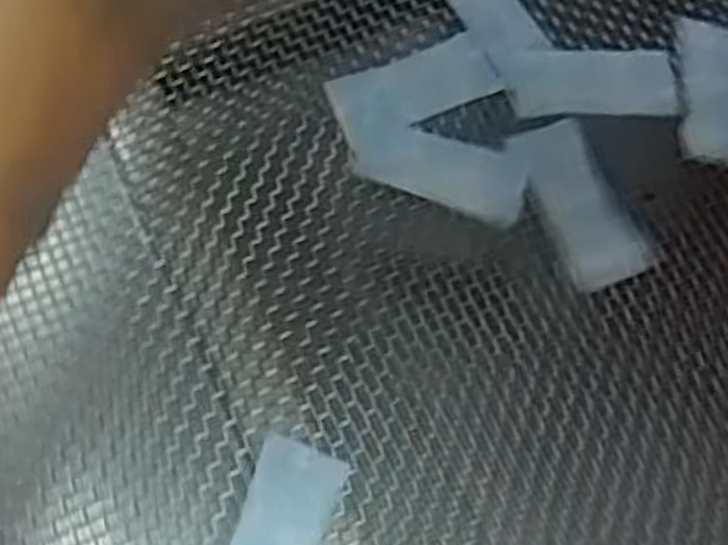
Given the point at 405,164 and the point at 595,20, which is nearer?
the point at 405,164

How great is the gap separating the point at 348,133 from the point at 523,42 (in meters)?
0.088

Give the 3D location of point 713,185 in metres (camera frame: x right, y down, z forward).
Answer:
(0.140, -0.036, 0.407)

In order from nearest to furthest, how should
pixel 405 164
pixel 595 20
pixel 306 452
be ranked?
pixel 306 452, pixel 405 164, pixel 595 20

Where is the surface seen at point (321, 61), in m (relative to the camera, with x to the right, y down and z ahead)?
(-0.018, -0.087, 0.392)

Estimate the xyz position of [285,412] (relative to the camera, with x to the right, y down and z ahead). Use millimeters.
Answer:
(-28, 49, 343)

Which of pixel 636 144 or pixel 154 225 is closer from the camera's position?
pixel 154 225

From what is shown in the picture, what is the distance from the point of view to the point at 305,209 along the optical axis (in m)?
0.370

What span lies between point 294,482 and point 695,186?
0.204 meters

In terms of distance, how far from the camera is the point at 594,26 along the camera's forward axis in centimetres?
42.5

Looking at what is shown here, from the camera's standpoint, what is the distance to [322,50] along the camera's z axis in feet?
1.296

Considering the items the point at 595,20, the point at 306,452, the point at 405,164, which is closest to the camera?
the point at 306,452

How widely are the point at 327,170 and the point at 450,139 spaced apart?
0.168 feet

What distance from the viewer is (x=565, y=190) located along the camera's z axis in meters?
0.391

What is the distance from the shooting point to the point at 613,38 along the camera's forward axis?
42.5 centimetres

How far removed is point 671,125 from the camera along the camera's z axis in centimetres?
41.2

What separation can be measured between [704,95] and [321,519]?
0.760ft

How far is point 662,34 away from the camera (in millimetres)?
427

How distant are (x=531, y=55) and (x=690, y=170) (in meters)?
0.079

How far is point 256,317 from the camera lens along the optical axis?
35.2 cm

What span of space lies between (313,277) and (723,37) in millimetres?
213

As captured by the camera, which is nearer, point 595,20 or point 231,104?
point 231,104

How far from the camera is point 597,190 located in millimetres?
394
